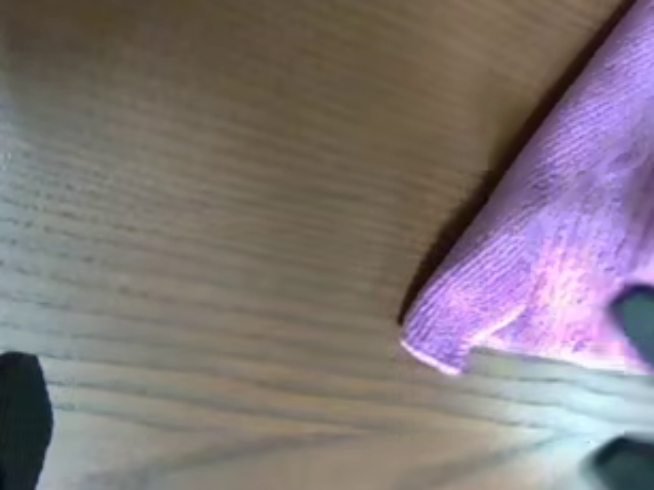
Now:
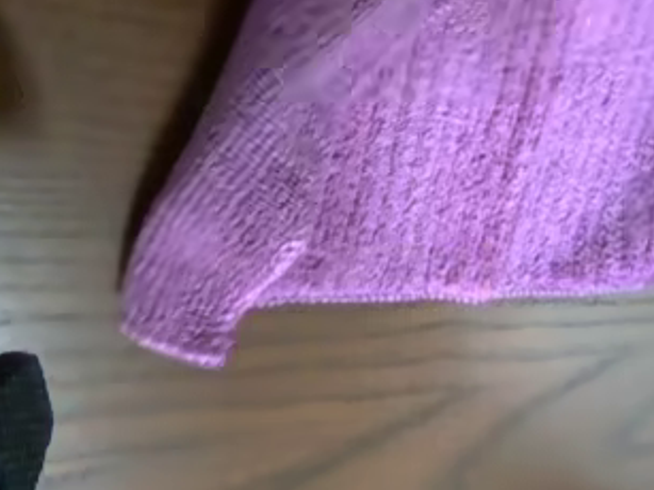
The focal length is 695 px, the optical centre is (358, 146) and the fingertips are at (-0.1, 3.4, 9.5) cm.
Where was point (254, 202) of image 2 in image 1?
[505, 280]
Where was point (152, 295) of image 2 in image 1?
[428, 325]
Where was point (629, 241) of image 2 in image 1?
out of view
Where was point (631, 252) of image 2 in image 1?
out of view
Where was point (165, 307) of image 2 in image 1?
[433, 334]
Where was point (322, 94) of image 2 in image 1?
[542, 219]
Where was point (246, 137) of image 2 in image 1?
[508, 242]
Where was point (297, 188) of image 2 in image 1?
[528, 275]
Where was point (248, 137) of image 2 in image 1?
[510, 242]
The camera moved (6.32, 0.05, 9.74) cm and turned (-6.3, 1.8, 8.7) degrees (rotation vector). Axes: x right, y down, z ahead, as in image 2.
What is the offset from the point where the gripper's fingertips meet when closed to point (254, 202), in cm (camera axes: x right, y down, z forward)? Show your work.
Same point in image 1: (505, 280)
Lens distortion: small
With the camera's turn undone = (505, 280) rotated by (6.3, -1.8, -8.7) degrees = (493, 180)
Disparity in x = 493 - 254 = 239 px
Pixels from centre = 493 - 358 = 135 px
Depth = (focal length * move right - pixels from centre * move ahead) / disparity = (695 * 6.32 - 135 * 9.74) / 239 = (4392.4 - 1314.9) / 239 = 3077.5 / 239 = 12.9 cm
Right of the camera = (x - centre x) * depth / focal length = (254 - 358) * 12.9 / 695 = -1.9 cm
Down from the camera = (y - centre y) * depth / focal length = (202 - 146) * 12.9 / 695 = 1.0 cm
Offset = (right, down, depth) - fingertips = (-1.9, 1.0, 12.9) - (-0.1, 3.4, 9.5) = (-1.8, -2.4, 3.4) cm
Is that point where the fingertips would close? no
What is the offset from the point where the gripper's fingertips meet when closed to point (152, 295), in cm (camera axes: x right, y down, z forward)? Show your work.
Same point in image 1: (428, 325)
Lens distortion: small
With the camera's turn undone = (428, 325) rotated by (6.3, -1.8, -8.7) degrees = (425, 235)
Disparity in x = 425 - 152 = 273 px
Pixels from centre = 425 - 358 = 67 px
Depth = (focal length * move right - pixels from centre * move ahead) / disparity = (695 * 6.32 - 67 * 9.74) / 273 = (4392.4 - 652.58) / 273 = 3739.82 / 273 = 13.7 cm
Right of the camera = (x - centre x) * depth / focal length = (152 - 358) * 13.7 / 695 = -4.1 cm
Down from the camera = (y - centre y) * depth / focal length = (295 - 146) * 13.7 / 695 = 2.9 cm
Offset = (right, down, depth) - fingertips = (-4.1, 2.9, 13.7) - (-0.1, 3.4, 9.5) = (-4.0, -0.5, 4.2) cm
Is that point where the fingertips would close? no
